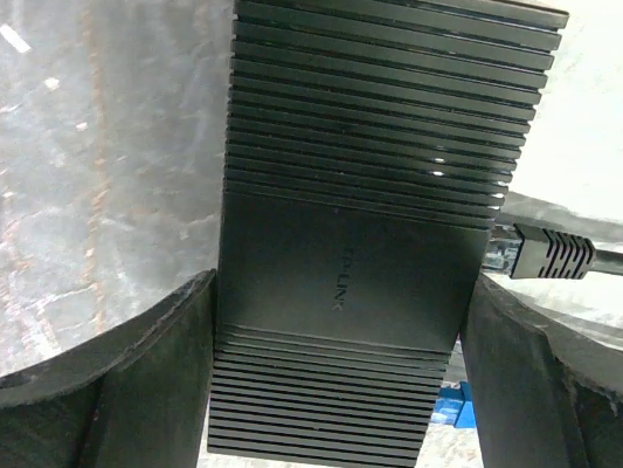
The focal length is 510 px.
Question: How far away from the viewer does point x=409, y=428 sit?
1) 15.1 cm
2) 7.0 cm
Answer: 1

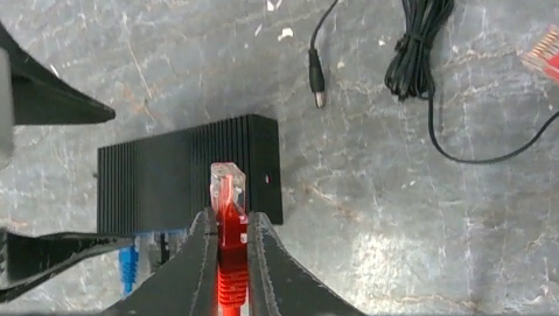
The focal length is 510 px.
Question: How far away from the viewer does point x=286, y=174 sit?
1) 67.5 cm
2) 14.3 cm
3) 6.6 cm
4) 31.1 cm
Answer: 4

